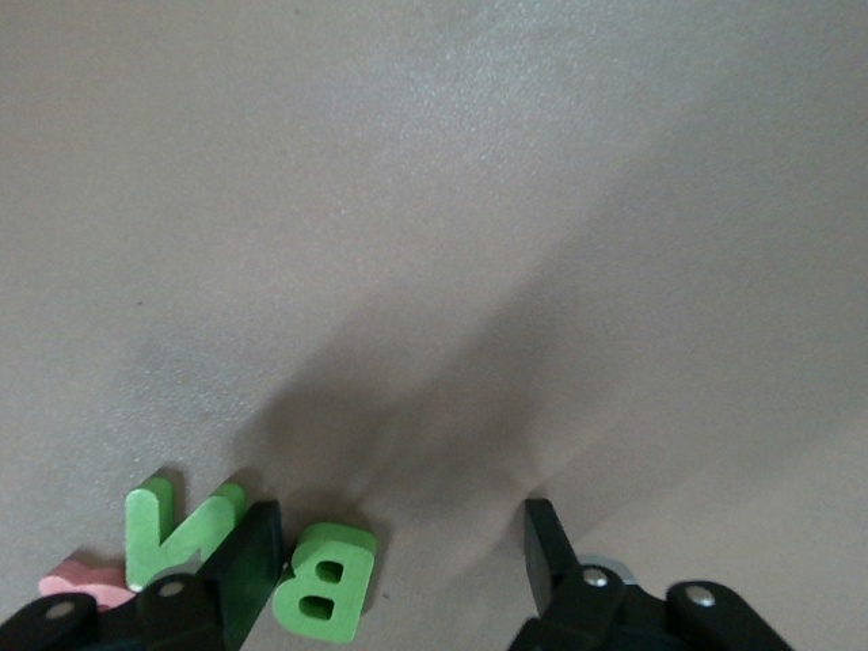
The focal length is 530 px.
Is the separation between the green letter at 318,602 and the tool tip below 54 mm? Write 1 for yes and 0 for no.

1

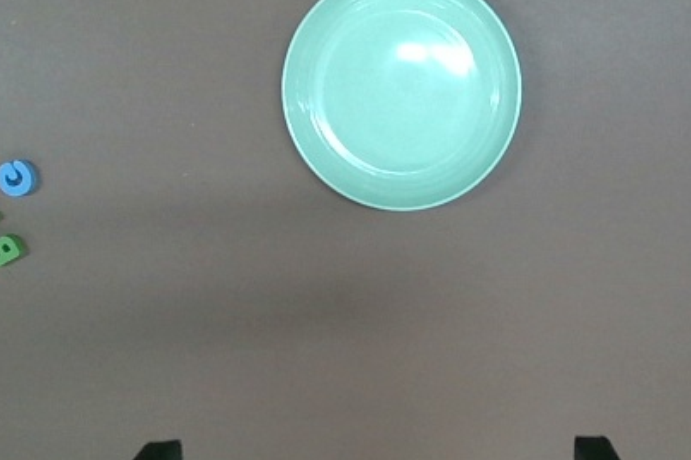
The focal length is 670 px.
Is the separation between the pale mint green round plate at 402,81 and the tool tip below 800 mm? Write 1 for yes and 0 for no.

1

